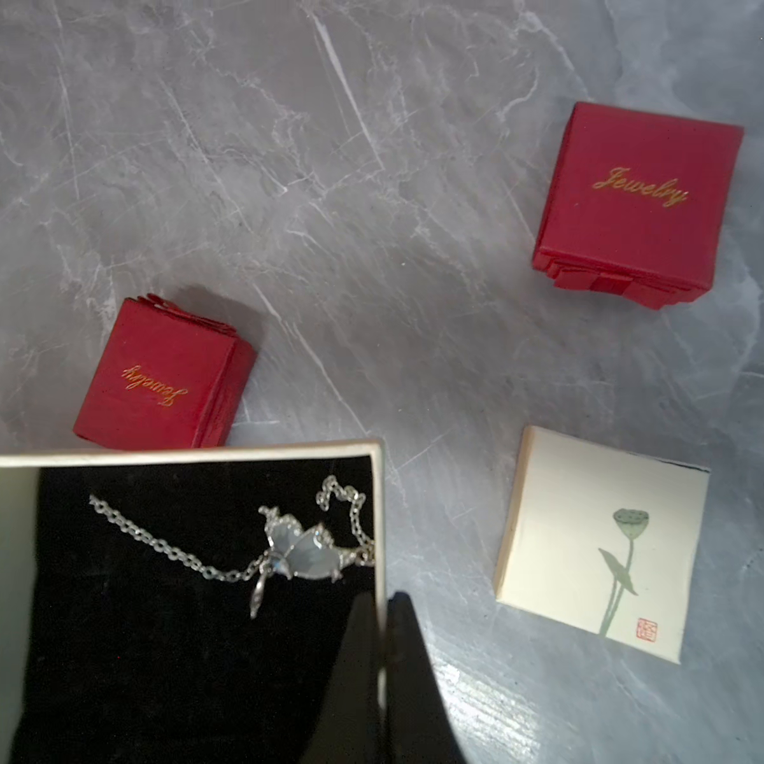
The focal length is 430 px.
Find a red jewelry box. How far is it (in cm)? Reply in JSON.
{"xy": [169, 380], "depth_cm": 25.5}
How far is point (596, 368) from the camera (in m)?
0.251
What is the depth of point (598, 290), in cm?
23.7
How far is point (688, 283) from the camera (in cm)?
21.5
